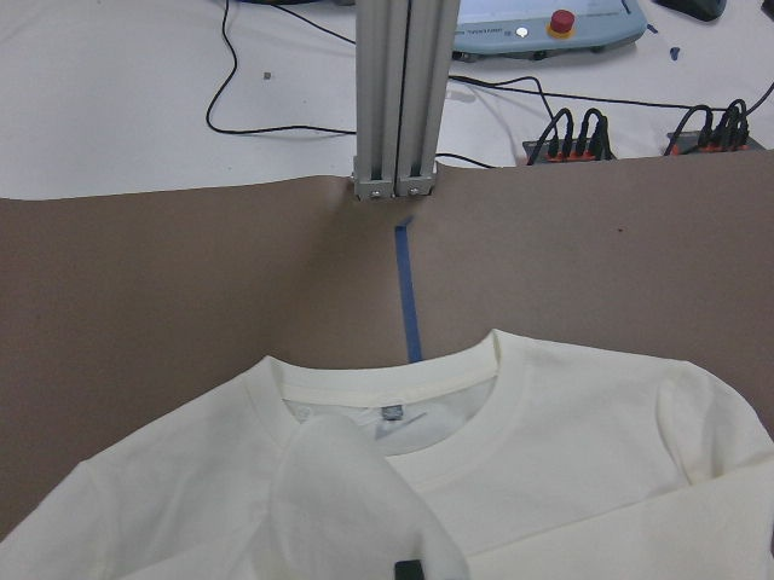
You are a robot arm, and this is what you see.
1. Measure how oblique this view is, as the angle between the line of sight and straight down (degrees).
30
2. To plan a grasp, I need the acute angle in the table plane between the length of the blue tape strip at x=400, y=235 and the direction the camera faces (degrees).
4
